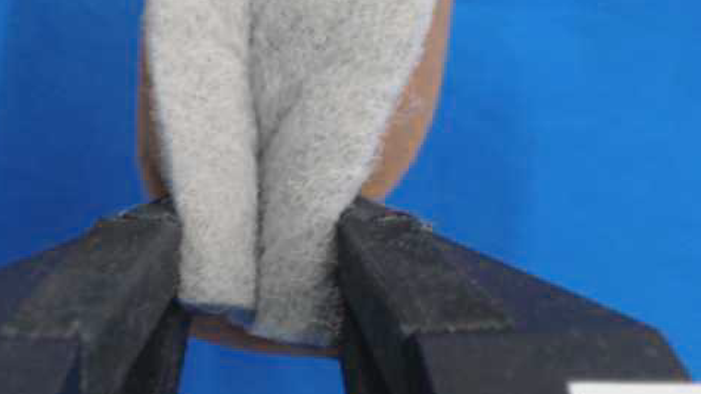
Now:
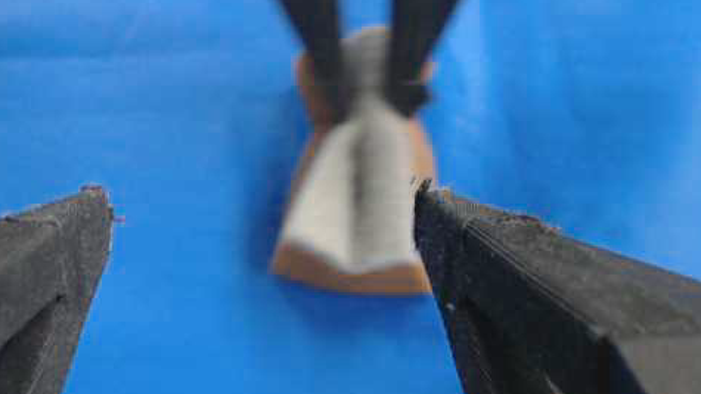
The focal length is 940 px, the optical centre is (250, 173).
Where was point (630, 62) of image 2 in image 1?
out of view
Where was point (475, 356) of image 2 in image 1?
on the gripper
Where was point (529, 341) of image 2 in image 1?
on the gripper
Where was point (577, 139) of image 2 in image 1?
out of view
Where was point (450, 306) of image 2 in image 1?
on the gripper
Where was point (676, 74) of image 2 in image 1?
out of view
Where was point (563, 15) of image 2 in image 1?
out of view
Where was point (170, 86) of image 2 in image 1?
out of view
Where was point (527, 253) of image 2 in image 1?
on the gripper
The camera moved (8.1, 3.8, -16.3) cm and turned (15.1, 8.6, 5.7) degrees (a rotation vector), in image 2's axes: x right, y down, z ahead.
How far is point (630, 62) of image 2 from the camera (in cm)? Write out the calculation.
Same point in image 1: out of view, so can't triangulate
Depth by eye ~ 37.8 cm
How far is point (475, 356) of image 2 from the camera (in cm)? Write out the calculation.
Same point in image 1: it moves with the camera, so can't triangulate
Depth by eye ~ 13.6 cm
